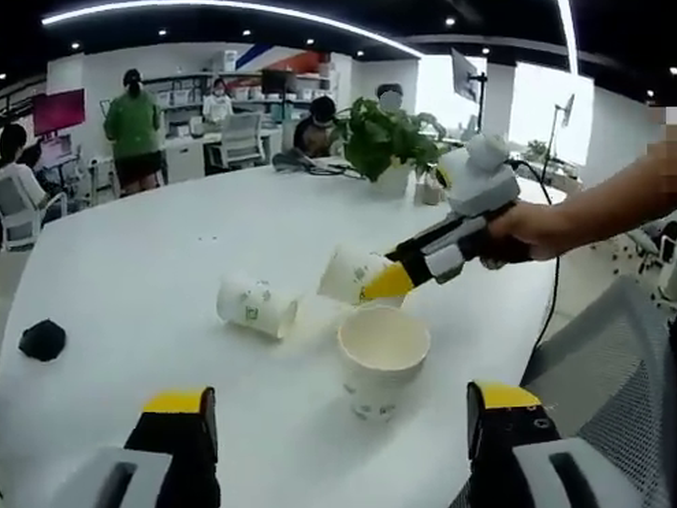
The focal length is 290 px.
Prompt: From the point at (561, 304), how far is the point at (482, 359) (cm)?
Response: It's about 202.9 cm.

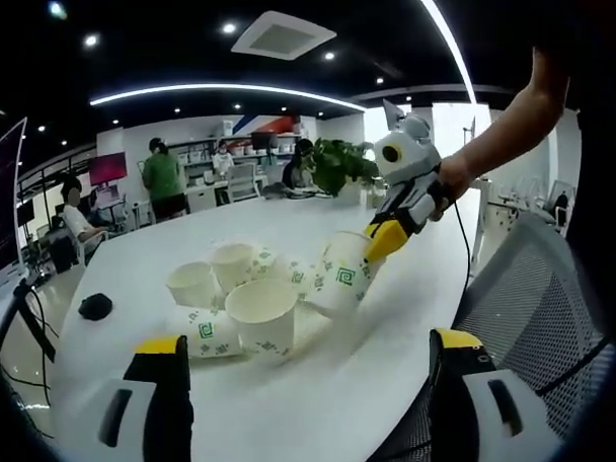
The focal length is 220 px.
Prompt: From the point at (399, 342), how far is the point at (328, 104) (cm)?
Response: It's about 689.3 cm.

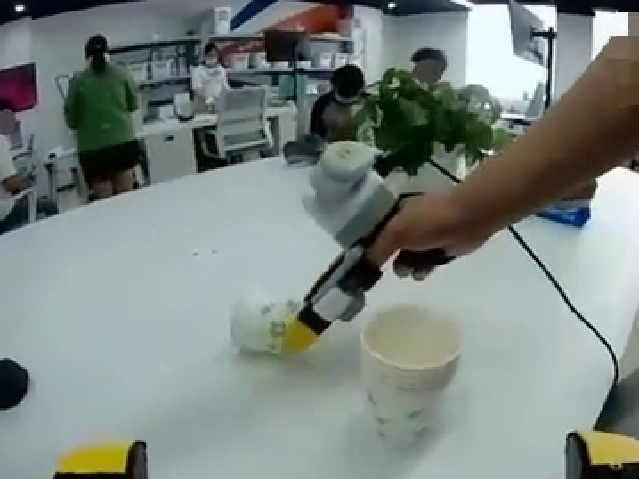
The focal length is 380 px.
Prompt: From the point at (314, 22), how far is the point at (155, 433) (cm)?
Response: It's about 681.1 cm.

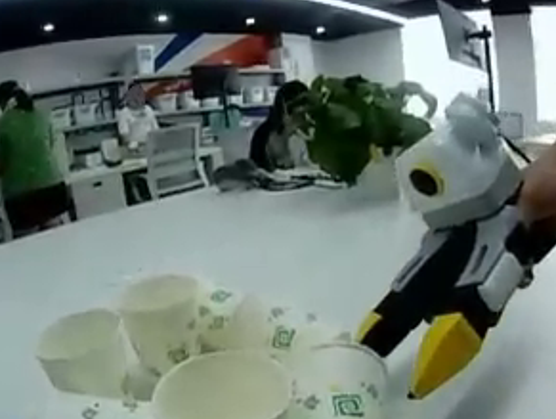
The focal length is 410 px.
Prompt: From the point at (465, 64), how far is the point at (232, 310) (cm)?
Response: It's about 224.8 cm.

